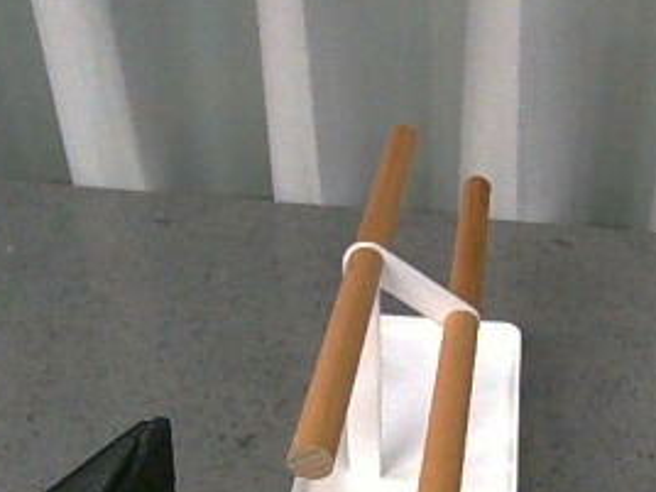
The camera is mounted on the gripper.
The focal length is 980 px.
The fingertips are 11.0 inches off the table.
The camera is 13.8 inches above the table.
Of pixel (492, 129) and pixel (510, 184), pixel (510, 184) is lower.
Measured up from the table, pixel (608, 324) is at 0.0 inches.
